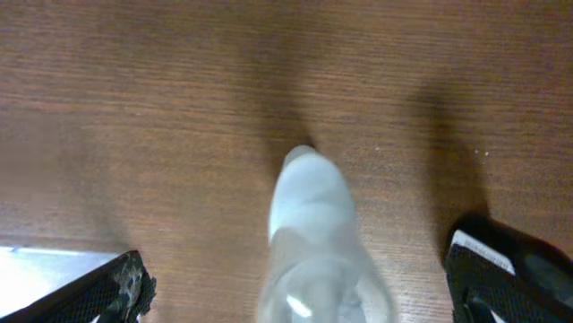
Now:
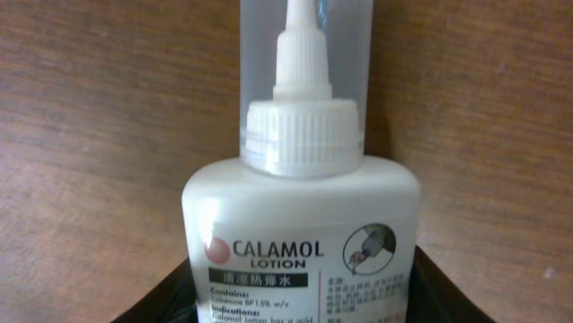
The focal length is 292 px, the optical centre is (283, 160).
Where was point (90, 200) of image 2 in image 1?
[139, 142]
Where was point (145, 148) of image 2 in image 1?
[167, 109]
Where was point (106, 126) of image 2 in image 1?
[148, 101]
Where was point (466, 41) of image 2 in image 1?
[306, 41]
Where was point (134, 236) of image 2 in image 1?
[162, 160]
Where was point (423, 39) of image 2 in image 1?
[288, 42]
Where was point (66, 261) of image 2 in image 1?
[124, 182]
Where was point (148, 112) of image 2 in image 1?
[168, 91]
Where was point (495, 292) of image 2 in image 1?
[355, 163]
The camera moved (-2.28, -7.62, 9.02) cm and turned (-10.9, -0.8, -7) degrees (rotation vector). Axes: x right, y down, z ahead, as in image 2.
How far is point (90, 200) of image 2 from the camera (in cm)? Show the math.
Match in image 1: (139, 142)
Lens distortion: small
Corrected for the turn = (139, 142) rotated by (10.9, 0.8, 7) degrees = (146, 67)
Parallax in y = 67 - 200 = -133 px
Pixels from centre = 67 - 160 = -93 px
Depth = (focal length * move down - pixels from centre * move ahead) / parallax = (292 * (-7.62) - (-93) * 9.02) / (-133) = (-2225.04 - (-838.86)) / (-133) = -1386.18 / (-133) = 10.4 cm
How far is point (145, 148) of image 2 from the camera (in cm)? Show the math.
Match in image 1: (167, 109)
Lens distortion: small
Corrected for the turn = (167, 109) rotated by (10.9, 0.8, 7) degrees = (176, 35)
Parallax in y = 35 - 148 = -113 px
Pixels from centre = 35 - 160 = -125 px
Depth = (focal length * move down - pixels from centre * move ahead) / parallax = (292 * (-7.62) - (-125) * 9.02) / (-113) = (-2225.04 - (-1127.5)) / (-113) = -1097.54 / (-113) = 9.7 cm
